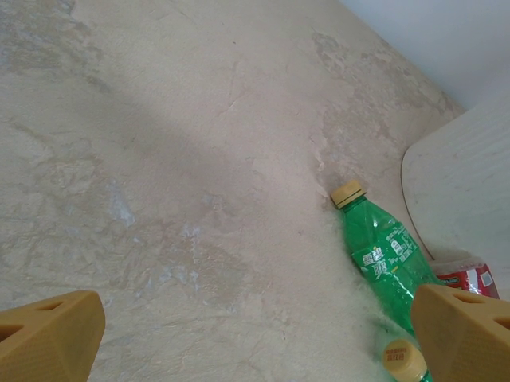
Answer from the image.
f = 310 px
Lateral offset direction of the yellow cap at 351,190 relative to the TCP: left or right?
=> Right.
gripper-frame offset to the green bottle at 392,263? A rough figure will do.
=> Right: 12 cm; down: 11 cm; forward: 15 cm.
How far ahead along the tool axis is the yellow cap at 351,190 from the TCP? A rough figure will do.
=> Roughly 20 cm.
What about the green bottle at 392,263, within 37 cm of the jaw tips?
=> Yep.
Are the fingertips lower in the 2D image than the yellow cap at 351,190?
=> Yep.
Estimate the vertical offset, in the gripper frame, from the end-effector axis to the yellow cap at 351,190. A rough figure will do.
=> Down: 6 cm.
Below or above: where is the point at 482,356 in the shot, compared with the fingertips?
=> Below.
